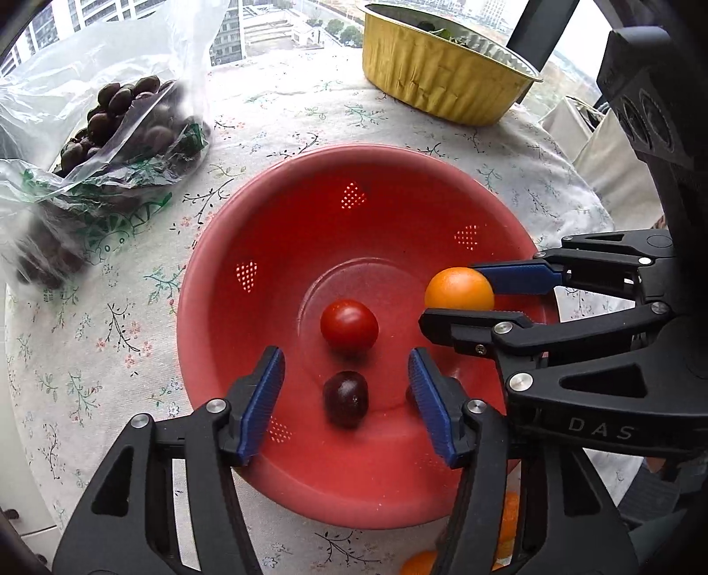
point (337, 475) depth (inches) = 4
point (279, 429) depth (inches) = 4
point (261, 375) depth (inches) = 4
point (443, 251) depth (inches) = 7
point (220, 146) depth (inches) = 8
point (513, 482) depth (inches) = 5
